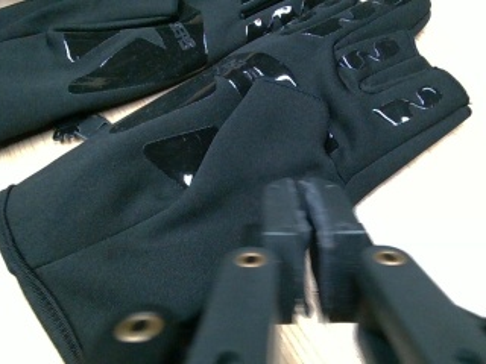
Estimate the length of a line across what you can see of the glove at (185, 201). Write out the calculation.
Actual span ≈ 21.3 cm
Opposite edges: (28, 297), (421, 59)
Apparent span = √((421 − 28)² + (297 − 59)²) = 459 px
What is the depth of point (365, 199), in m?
0.151
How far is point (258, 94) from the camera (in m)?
0.162
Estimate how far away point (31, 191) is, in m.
0.130
